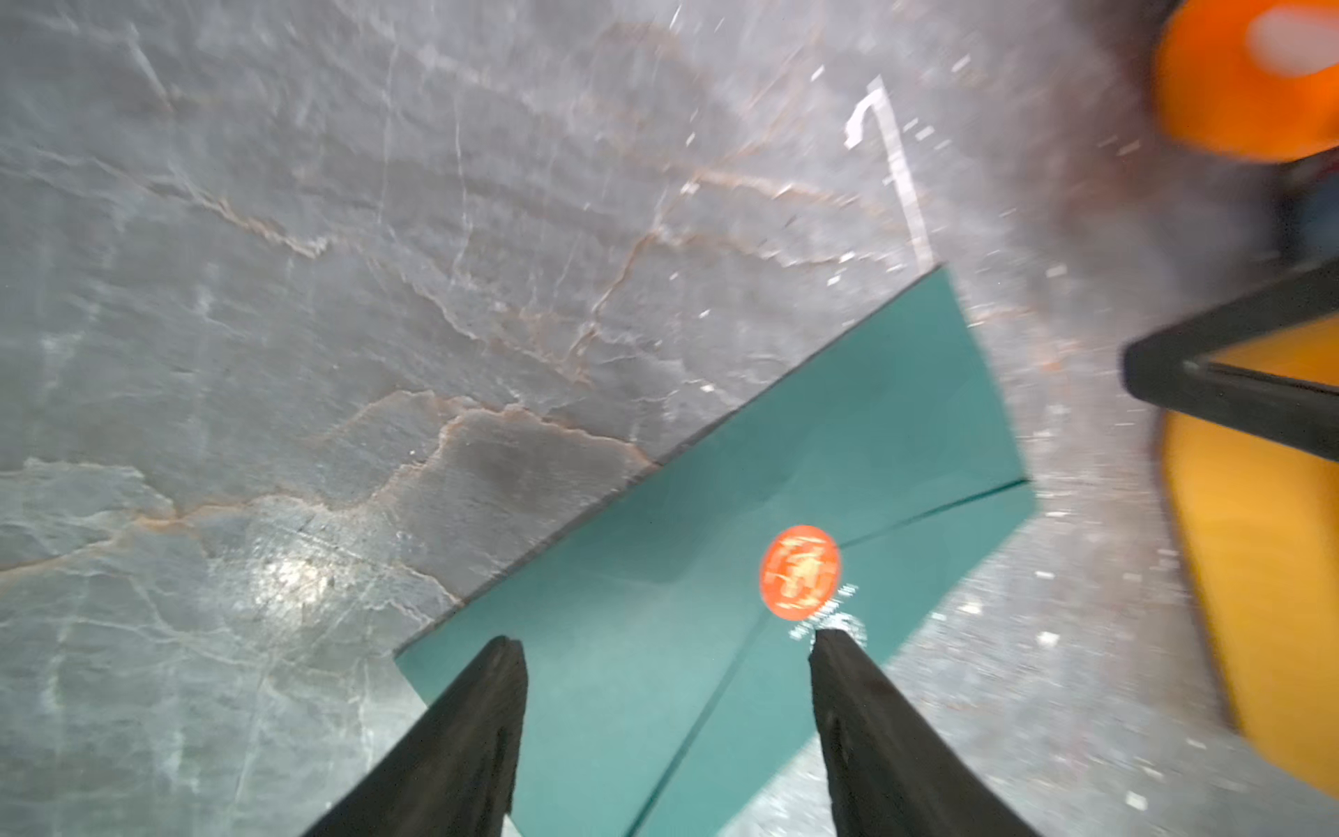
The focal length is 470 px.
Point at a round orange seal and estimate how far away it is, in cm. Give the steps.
Pixel: (802, 565)
Edge pixels: (767, 606), (831, 538)
Size in pixels = √((831 - 767)² + (606 - 538)²) = 93 px
Real size ≈ 3.2 cm
Depth = focal length × real size / size in pixels = 470 × 3.2 / 93 = 16.2 cm
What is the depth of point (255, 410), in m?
0.112
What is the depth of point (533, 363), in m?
0.133
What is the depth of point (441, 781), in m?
0.063
